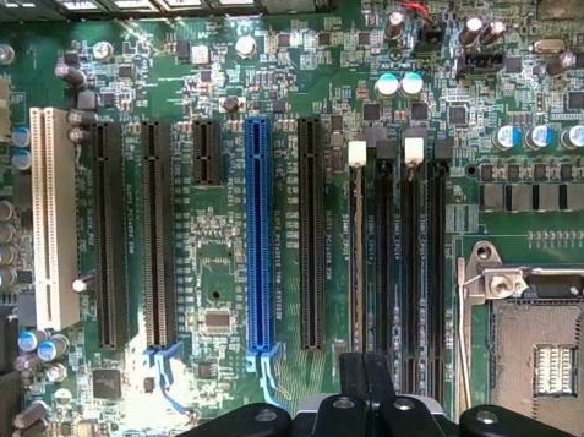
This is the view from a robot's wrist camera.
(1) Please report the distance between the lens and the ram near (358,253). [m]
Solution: 0.186 metres
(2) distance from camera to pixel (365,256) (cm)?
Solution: 18.8 centimetres
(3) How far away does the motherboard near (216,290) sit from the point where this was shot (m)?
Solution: 0.199 metres
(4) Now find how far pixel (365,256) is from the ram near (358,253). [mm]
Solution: 4 millimetres
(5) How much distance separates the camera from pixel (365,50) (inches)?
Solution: 7.4 inches
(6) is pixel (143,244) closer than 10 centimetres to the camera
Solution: no
